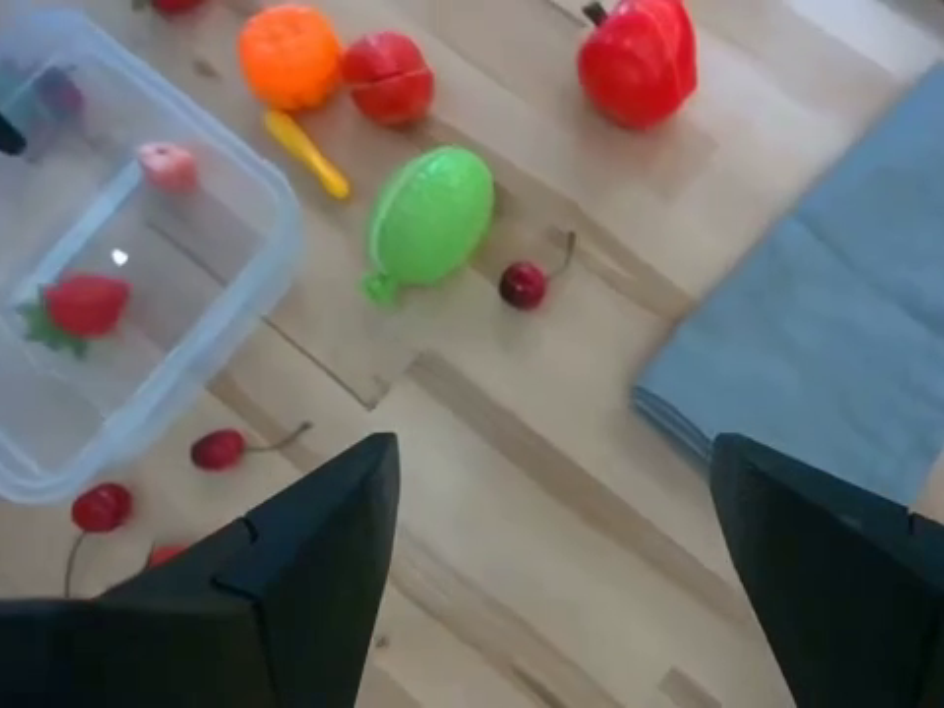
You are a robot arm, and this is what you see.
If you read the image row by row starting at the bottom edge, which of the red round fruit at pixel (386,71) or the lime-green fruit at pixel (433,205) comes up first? the lime-green fruit
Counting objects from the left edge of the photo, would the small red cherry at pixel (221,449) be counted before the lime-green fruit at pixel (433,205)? yes
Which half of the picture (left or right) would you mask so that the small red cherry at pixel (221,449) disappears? left
